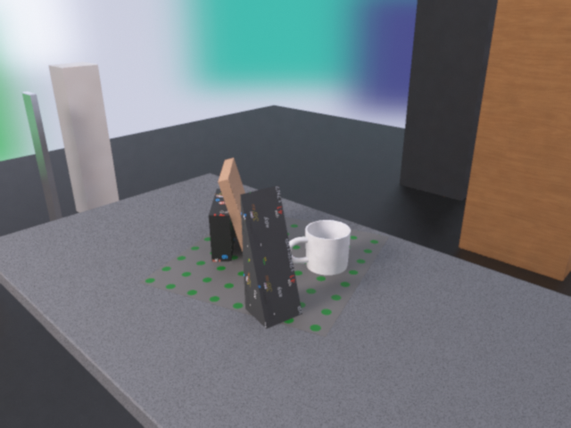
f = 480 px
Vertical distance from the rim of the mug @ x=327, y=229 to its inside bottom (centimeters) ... 6.4
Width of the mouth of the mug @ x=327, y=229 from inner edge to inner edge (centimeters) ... 7.2
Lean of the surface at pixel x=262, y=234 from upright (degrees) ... 18
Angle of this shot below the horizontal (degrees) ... 24
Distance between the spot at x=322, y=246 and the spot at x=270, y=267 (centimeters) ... 13.9
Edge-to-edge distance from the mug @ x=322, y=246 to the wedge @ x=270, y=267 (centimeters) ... 7.0
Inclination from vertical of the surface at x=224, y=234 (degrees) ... 0
